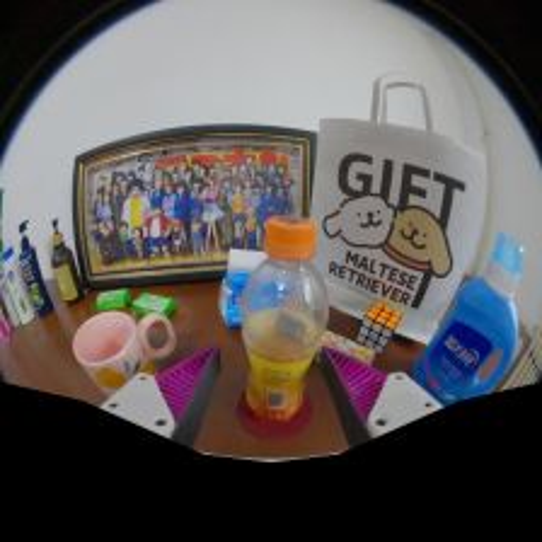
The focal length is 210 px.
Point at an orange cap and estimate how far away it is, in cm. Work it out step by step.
Location: (286, 238)
Endpoints: (267, 238), (315, 238)
Size in the image = 315 - 267 = 48 px
Real size ≈ 2.8 cm
Depth = focal length × real size / size in the image = 210 × 2.8 / 48 = 12.2 cm
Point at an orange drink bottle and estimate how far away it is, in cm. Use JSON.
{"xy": [284, 306], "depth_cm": 12.5}
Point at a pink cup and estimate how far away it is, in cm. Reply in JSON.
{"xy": [112, 349], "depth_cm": 21.1}
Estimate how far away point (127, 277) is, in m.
0.41
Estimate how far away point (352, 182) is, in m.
0.31
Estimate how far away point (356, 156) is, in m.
0.28
